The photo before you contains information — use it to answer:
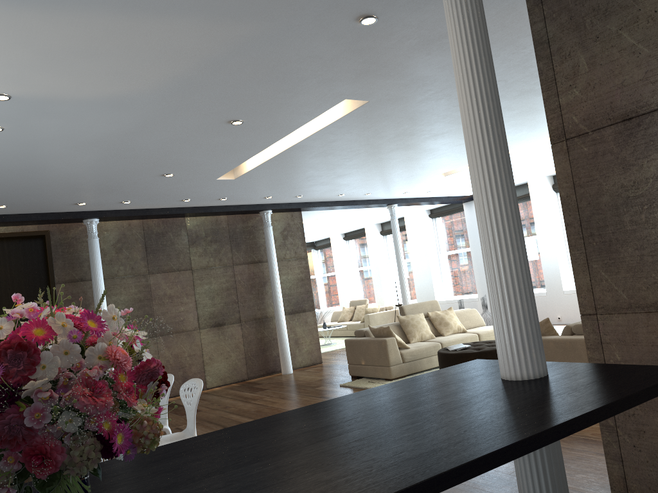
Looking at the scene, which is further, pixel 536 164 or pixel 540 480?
pixel 536 164

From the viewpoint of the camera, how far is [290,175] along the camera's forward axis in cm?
790

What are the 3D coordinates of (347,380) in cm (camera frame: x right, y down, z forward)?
(28, 197, 838)

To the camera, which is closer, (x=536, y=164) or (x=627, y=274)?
(x=627, y=274)

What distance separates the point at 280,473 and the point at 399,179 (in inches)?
326

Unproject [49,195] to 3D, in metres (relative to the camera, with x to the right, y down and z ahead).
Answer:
(-3.45, -0.63, 7.04)

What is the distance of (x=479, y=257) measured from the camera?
42.7 ft

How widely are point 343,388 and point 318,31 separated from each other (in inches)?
209

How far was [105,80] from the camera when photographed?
3.89 m

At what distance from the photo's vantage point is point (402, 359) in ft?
25.7

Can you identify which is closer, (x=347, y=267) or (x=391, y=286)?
(x=391, y=286)

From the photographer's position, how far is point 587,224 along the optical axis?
321 cm

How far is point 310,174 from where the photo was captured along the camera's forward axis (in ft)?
26.4

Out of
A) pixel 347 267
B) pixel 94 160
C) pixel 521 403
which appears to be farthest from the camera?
pixel 347 267

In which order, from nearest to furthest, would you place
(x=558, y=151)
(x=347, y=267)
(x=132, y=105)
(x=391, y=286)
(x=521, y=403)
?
(x=521, y=403)
(x=558, y=151)
(x=132, y=105)
(x=391, y=286)
(x=347, y=267)

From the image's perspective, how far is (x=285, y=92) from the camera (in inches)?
181

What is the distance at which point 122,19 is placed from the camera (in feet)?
10.3

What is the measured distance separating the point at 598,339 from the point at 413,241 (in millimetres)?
11631

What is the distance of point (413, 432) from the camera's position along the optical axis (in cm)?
164

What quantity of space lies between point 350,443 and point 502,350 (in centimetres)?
86

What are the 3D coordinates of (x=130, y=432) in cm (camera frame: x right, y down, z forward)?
(-47, 44, 133)

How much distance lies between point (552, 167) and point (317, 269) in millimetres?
10154

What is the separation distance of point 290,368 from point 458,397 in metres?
8.18
